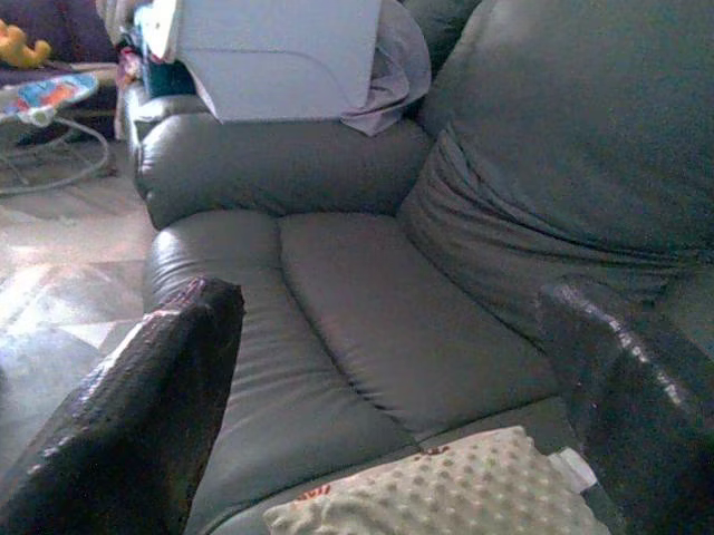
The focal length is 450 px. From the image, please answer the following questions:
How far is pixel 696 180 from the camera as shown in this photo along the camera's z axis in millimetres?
560

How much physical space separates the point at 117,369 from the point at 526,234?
69.3 centimetres

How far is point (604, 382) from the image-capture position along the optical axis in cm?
7.6

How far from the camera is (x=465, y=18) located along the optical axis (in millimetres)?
1114

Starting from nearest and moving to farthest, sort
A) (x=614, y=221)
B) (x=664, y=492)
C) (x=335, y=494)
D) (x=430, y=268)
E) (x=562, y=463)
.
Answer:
(x=664, y=492), (x=335, y=494), (x=562, y=463), (x=614, y=221), (x=430, y=268)

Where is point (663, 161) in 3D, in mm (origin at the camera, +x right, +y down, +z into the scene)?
(383, -127, 572)

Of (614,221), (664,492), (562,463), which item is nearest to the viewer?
(664,492)

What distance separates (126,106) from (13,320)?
766 millimetres

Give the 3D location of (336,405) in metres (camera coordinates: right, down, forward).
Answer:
(-0.027, 0.168, 0.534)

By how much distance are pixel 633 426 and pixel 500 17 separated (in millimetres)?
870

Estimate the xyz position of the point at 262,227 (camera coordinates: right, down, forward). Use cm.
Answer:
(-17.3, -6.1, 81.4)

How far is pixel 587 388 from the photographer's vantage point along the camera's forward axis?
0.082 m

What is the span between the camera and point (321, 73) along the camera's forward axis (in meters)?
0.891

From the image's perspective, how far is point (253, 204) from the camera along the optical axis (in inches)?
33.49

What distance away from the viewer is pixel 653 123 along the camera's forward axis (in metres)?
0.570

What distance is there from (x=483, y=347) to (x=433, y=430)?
0.174 meters

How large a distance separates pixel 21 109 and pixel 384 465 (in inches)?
82.20

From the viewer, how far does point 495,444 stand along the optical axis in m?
0.468

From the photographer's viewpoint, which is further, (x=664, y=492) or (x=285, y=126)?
(x=285, y=126)

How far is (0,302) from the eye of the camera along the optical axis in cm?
120.7

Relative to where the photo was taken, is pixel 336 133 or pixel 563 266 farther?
pixel 336 133

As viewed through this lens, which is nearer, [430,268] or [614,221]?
[614,221]

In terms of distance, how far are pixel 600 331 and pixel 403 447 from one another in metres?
0.477
